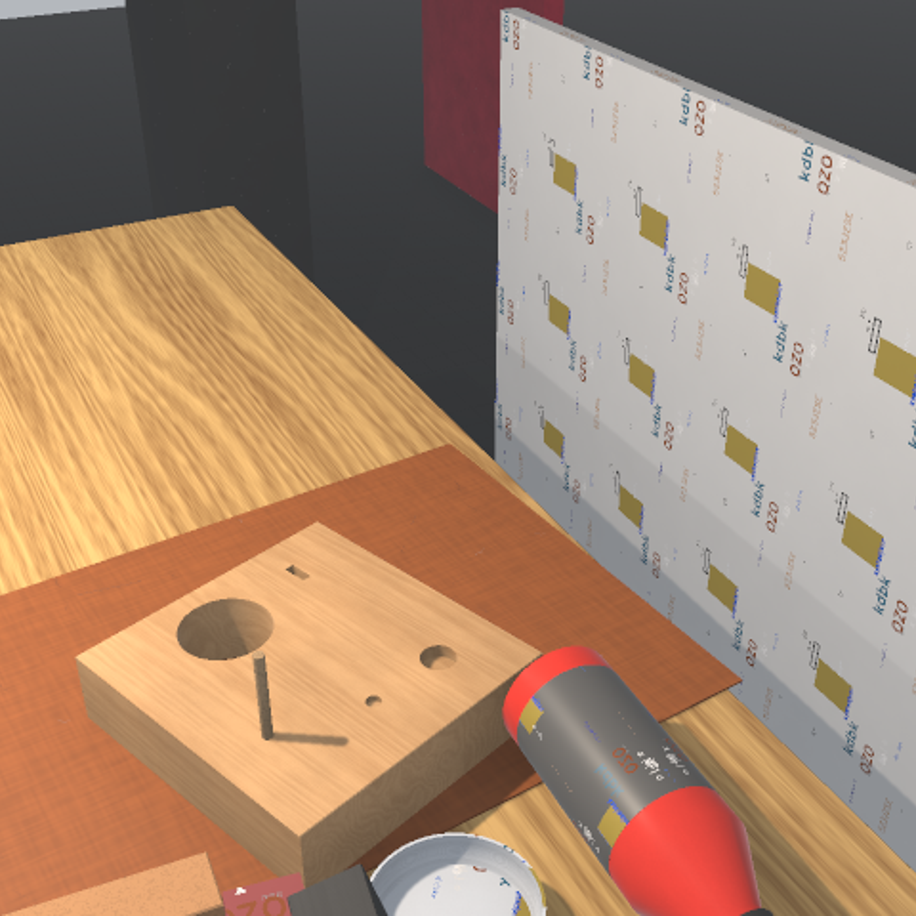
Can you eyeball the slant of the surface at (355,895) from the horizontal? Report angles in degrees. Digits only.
15

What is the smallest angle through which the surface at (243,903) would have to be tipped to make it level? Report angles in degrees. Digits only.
0

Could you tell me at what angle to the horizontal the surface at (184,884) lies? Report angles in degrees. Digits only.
0

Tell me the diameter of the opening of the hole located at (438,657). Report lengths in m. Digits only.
0.019

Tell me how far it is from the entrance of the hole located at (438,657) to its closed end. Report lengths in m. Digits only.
0.007

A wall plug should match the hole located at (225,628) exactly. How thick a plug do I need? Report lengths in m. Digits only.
0.049

